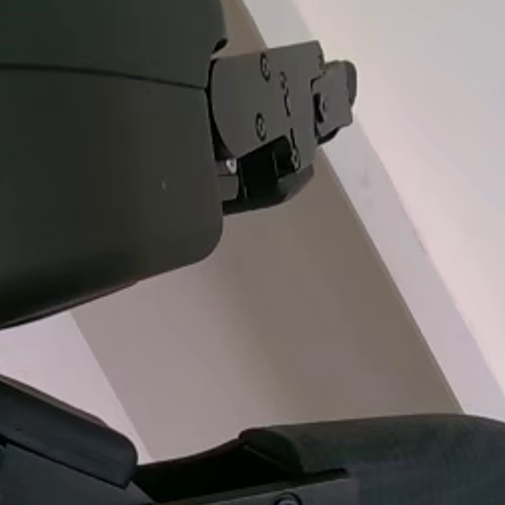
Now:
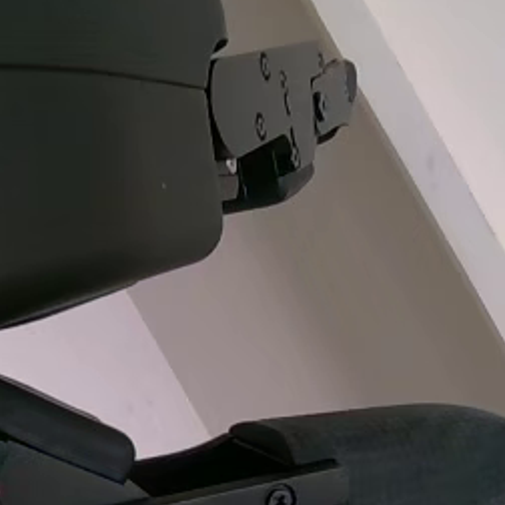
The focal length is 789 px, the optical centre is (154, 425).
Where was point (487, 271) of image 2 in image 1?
[419, 288]
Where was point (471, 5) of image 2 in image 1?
[407, 25]
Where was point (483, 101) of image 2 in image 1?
[418, 120]
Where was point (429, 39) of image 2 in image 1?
[366, 57]
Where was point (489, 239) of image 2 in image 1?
[421, 257]
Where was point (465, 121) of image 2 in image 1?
[400, 139]
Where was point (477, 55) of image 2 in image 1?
[413, 75]
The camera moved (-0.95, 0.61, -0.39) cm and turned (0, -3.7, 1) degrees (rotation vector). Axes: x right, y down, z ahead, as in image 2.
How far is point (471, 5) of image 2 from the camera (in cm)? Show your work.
In image 1: (407, 25)
Lens distortion: too large to triangulate
Depth by eye ~ 44.8 cm
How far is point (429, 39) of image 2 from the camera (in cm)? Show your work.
In image 1: (366, 57)
Lens distortion: small
Corrected for the turn = (366, 57) rotated by (0, 3.7, -1) degrees = (415, 46)
Disparity in x = 415 - 429 = -14 px
Pixels from centre = 415 - 154 = 261 px
Depth = (focal length * move right - pixels from centre * move ahead) / disparity = (789 * (-0.95) - 261 * (-0.39)) / (-14) = (-749.55 - (-101.79)) / (-14) = -647.76 / (-14) = 46.3 cm
